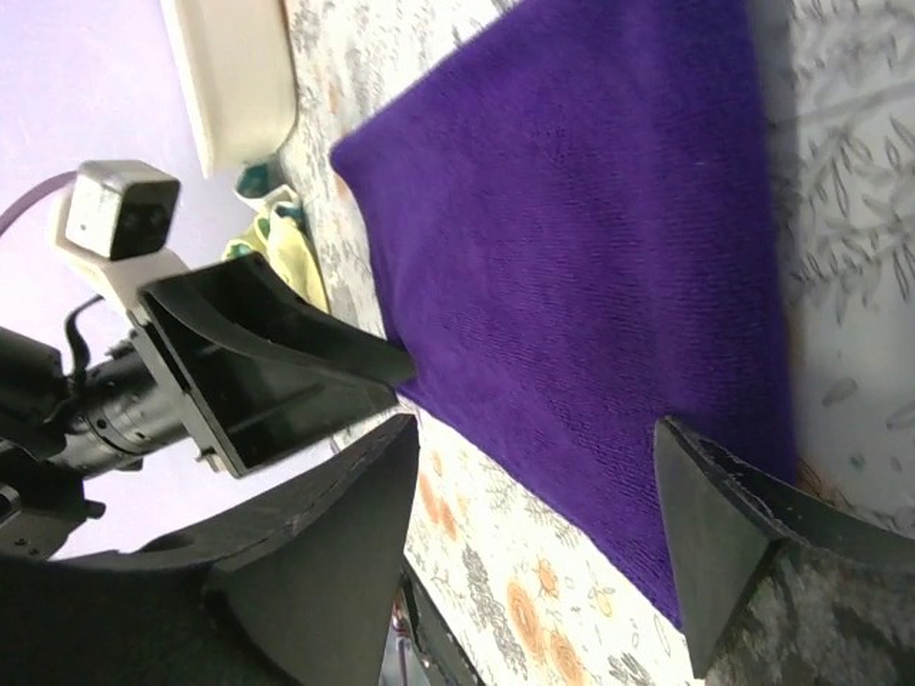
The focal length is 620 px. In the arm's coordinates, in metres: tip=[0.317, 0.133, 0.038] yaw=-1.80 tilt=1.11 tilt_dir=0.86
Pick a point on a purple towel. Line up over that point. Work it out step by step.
Purple towel: pixel (556, 175)
Spot straight below the gripper: (637, 391)
Offset right in the picture ≈ -0.041 m
Offset up in the picture ≈ 0.049 m
Picture right, in the arm's axes = (cos(yaw), sin(yaw)) = (cos(-1.80), sin(-1.80)) = (-0.227, -0.974)
Picture up, in the arm's axes = (-sin(yaw), cos(yaw)) = (0.974, -0.227)
Move = offset right · picture right + offset up · picture up = -0.041 · (-0.227, -0.974) + 0.049 · (0.974, -0.227) = (0.057, 0.029) m
New position = tip + move = (0.317, 0.133) + (0.057, 0.029) = (0.374, 0.162) m
Distance to move = √(0.057² + 0.029²) = 0.064 m
Lined up before the move (within 0.02 m)? 0.064 ≥ 0.02, so no
